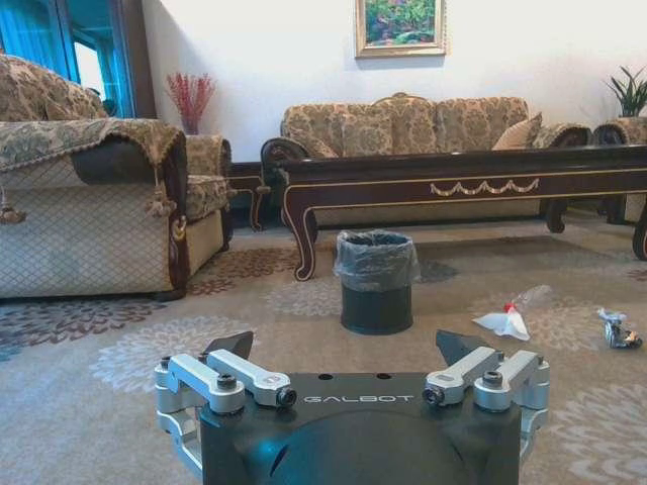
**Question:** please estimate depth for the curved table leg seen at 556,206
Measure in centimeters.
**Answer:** ~235.5 centimeters.

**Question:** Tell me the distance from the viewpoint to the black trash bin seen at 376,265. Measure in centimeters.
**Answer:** ~112.3 centimeters.

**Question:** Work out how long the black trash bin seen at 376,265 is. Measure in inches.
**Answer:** ~12.8 inches.

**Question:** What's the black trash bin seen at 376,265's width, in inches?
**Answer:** ~8.0 inches.

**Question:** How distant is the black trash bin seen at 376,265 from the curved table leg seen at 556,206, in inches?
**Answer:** ~69.6 inches.

